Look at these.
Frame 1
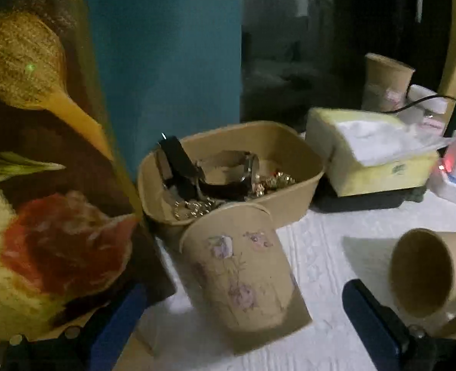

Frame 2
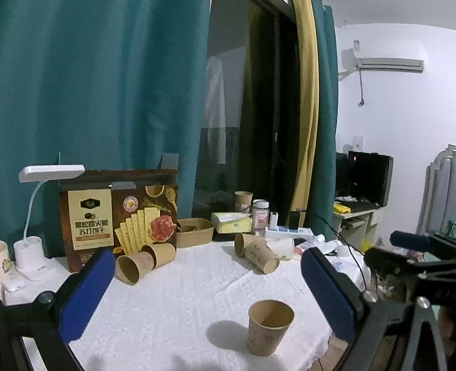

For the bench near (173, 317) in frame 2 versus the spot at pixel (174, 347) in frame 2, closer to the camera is the spot at pixel (174, 347) in frame 2.
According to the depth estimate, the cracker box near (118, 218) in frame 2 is 52 cm from the camera.
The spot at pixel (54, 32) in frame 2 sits 35 cm from the camera.
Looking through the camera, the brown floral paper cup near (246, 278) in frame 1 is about 13 cm away.
